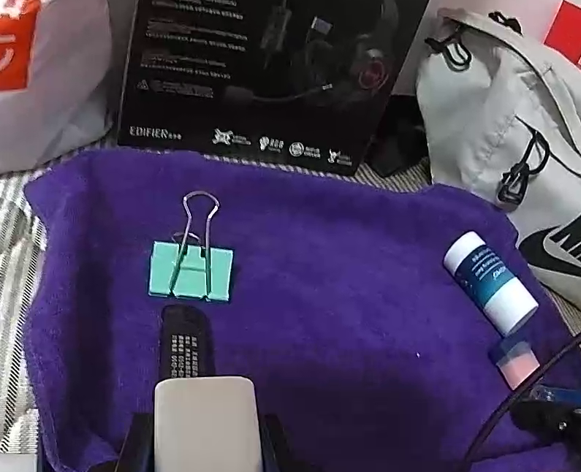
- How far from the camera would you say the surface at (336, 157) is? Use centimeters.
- about 38.7 cm
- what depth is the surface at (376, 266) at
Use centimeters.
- about 30.2 cm
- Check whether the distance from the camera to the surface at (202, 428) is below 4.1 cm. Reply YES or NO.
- NO
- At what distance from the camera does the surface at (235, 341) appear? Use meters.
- about 0.213 m
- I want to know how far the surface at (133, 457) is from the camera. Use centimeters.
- about 8.6 cm
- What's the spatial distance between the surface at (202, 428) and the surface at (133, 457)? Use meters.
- about 0.017 m
